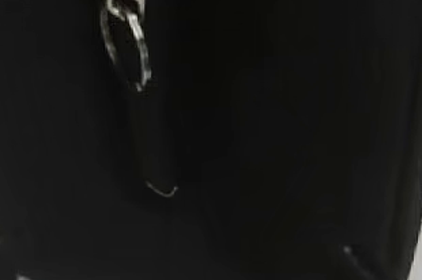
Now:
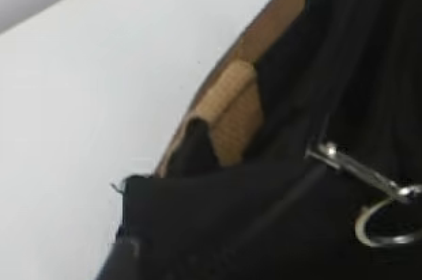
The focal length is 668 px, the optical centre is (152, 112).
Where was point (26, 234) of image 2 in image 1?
out of view
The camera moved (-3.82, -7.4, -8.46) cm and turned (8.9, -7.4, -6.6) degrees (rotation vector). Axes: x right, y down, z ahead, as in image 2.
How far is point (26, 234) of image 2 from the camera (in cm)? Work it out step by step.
In image 1: out of view, so can't triangulate
Depth: about 38.8 cm
